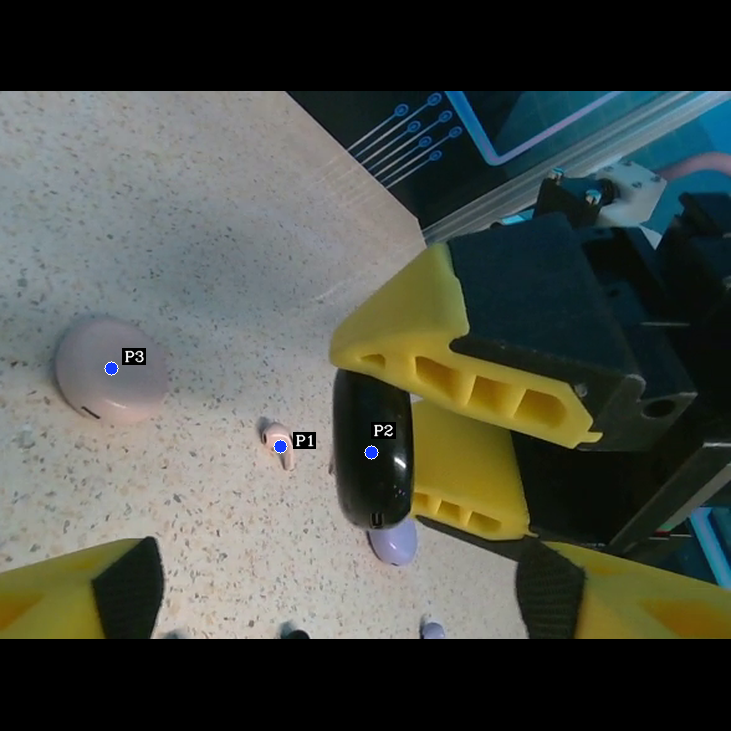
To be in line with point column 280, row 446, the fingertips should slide 0.038 m to the left.
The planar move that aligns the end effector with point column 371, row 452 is 0.007 m to the right and 0.006 m up.
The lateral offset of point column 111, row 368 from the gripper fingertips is 0.099 m to the left.
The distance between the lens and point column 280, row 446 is 0.304 m.
